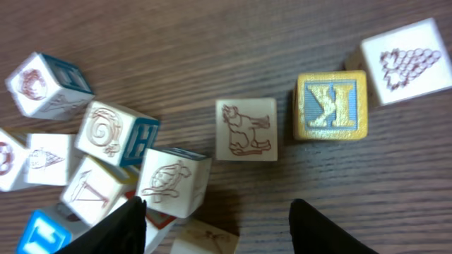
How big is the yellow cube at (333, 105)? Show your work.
Real size ≈ 3.1 cm
Endpoints: (294, 106), (366, 105)
Size in the image = √((366 − 294)² + (106 − 105)²) = 72 px
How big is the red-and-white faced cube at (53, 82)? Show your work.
Real size ≈ 4.6 cm
Endpoints: (21, 112), (74, 65)
Size in the image = √((74 − 21)² + (112 − 65)²) = 71 px
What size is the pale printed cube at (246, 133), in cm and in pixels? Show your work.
Real size ≈ 3.0 cm
Endpoints: (246, 99), (246, 160)
Size in the image = 160 − 99 = 61 px
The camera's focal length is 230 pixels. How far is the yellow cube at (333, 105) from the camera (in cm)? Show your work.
Depth = focal length × real size ÷ size in the image = 230 × 3.1 ÷ 72 = 9.9 cm
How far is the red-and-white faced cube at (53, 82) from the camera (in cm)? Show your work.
Depth = focal length × real size ÷ size in the image = 230 × 4.6 ÷ 71 = 14.9 cm
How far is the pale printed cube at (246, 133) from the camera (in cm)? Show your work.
Depth = focal length × real size ÷ size in the image = 230 × 3.0 ÷ 61 = 11.3 cm
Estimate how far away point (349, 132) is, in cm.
10.1
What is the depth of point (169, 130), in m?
0.15
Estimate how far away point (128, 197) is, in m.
0.13
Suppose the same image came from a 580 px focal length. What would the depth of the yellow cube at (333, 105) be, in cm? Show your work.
Depth = focal length × real size ÷ size in the image = 580 × 3.1 ÷ 72 = 25.0 cm
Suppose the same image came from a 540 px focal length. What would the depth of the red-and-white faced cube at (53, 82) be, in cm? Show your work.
Depth = focal length × real size ÷ size in the image = 540 × 4.6 ÷ 71 = 35.0 cm
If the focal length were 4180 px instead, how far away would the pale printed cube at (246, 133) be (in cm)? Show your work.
Depth = focal length × real size ÷ size in the image = 4180 × 3.0 ÷ 61 = 205.6 cm
